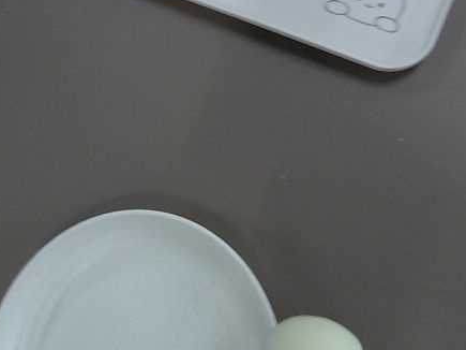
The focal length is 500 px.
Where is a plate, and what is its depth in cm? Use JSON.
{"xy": [136, 297], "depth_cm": 33.0}
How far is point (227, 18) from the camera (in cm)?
40.2
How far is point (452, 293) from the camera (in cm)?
31.0
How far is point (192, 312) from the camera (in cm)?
32.1
